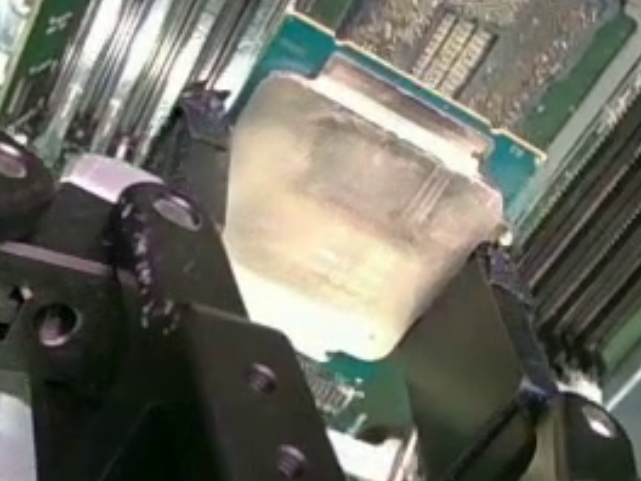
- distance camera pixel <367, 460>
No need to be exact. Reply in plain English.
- The z-distance from the camera to pixel <367, 460> is 0.28 meters.
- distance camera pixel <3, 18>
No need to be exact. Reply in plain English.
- The z-distance from the camera to pixel <3, 18> is 0.21 meters.
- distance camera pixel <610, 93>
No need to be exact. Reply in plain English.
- The z-distance from the camera to pixel <610, 93> is 0.22 meters.
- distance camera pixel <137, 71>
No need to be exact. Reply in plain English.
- The z-distance from the camera to pixel <137, 71> is 0.22 meters.
